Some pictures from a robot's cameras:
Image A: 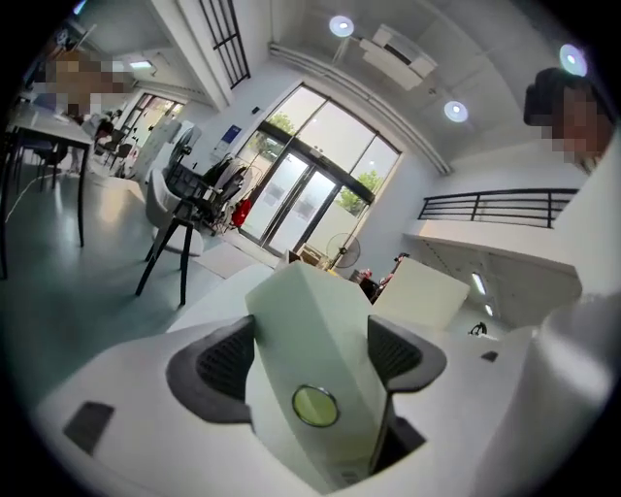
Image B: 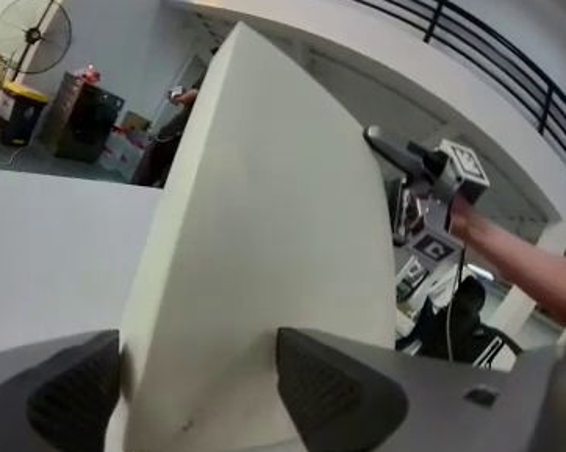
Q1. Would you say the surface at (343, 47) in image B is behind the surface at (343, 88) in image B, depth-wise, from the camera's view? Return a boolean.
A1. false

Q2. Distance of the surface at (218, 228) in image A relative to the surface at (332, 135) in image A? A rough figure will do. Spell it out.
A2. three hundred forty-seven centimetres

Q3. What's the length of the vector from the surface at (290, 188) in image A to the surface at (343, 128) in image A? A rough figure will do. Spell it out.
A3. two hundred twenty-two centimetres

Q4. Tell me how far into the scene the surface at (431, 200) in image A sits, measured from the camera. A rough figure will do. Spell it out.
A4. three hundred twenty-five centimetres

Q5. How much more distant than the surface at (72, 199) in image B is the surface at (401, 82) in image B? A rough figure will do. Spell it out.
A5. one hundred eighty-five centimetres

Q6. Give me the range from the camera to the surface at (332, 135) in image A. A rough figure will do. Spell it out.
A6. three hundred twenty centimetres

